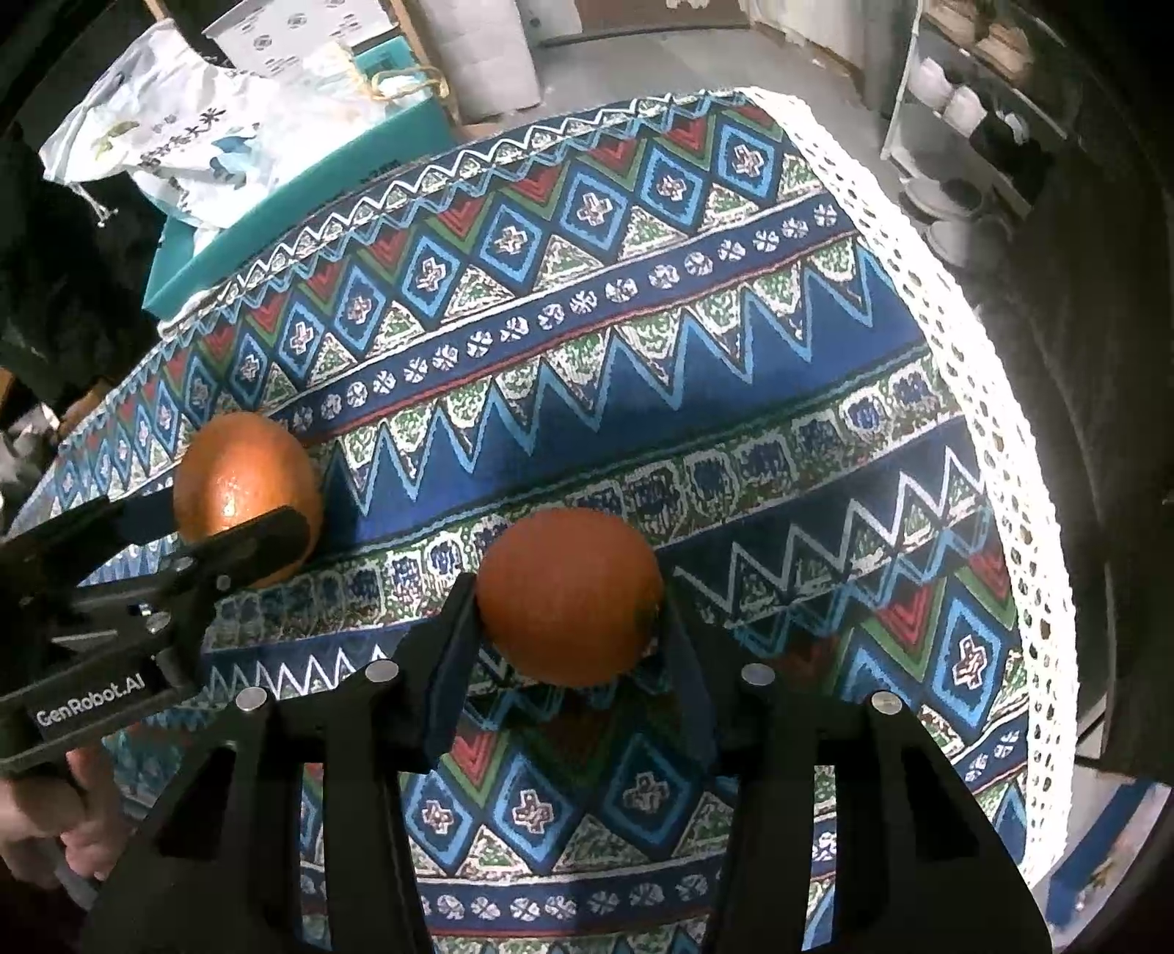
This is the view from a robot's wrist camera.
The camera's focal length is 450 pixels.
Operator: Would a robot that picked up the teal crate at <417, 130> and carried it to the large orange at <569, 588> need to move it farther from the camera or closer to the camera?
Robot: closer
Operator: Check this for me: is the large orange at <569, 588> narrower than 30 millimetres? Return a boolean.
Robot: false
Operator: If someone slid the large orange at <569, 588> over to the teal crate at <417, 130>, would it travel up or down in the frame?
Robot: up
